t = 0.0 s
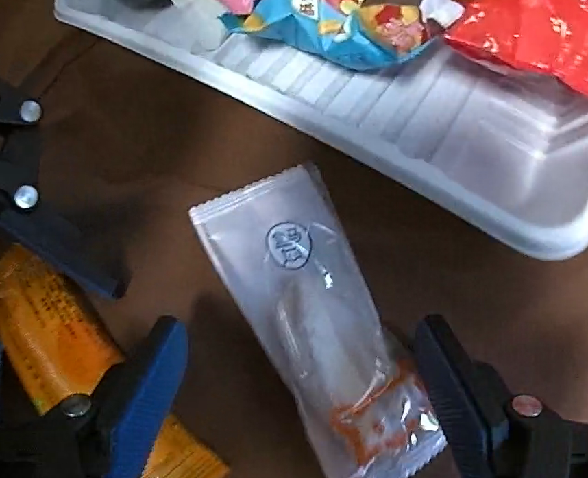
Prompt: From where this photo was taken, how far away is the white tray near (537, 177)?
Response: About 13.9cm

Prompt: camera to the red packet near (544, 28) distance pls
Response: About 11.8cm

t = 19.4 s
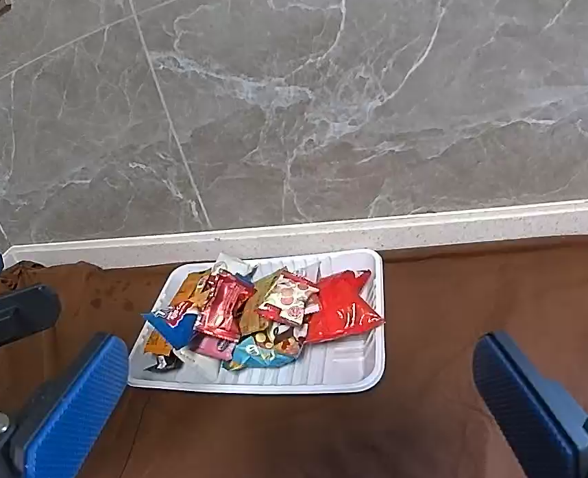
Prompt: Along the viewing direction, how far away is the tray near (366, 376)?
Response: About 38.3cm

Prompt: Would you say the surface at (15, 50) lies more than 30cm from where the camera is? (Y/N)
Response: Y

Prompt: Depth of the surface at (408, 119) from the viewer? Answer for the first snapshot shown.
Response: About 15.5cm

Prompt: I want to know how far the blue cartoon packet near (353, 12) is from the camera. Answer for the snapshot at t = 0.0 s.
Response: About 13.8cm

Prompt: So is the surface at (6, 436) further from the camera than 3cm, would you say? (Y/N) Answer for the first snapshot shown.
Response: Y

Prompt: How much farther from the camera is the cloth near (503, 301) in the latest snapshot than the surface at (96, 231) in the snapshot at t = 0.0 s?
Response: 26.5cm

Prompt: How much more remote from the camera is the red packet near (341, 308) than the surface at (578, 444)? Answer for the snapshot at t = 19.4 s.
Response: About 36.3cm

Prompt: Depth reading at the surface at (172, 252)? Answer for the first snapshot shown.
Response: About 15.3cm

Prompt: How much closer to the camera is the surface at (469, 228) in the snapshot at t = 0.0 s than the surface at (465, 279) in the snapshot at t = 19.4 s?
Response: 32.1cm

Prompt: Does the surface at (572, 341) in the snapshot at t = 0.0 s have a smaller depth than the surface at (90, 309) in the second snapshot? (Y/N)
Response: Y

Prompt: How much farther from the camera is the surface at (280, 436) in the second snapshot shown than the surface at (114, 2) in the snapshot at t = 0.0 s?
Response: 17.7cm

